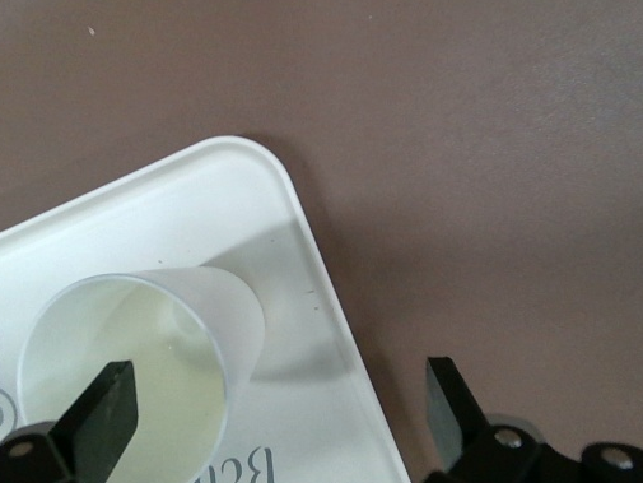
A stop to keep the cup at pixel [190, 354] from being dragged toward the gripper should go on which side of the cup at pixel [190, 354], left or right, in the camera's view? Answer: Right
If the tray at pixel [215, 204] is the target, which direction of camera turn would correct the aim, right or left? Answer: Left
